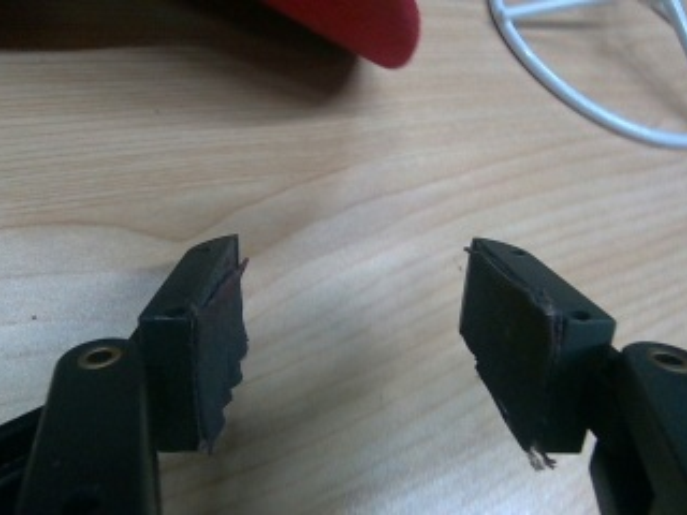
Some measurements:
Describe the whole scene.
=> Two dark gripper fingers with worn, ragged pads reach in over a light wood-grain surface, with nothing between them. Part of a red object with a rounded end shows at the top, casting a shadow. A pale, rounded wire frame is partly visible in the upper right corner.
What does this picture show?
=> It shows a dark two-fingered gripper over a light wooden surface, with part of a red object and a pale wire frame at the top.
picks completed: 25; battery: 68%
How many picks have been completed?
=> 25 picks have been completed.
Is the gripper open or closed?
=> It is open.
Which is farther out, the red brim at column 355, row 26 or point column 228, row 473?
=> The red brim at column 355, row 26 is deeper.
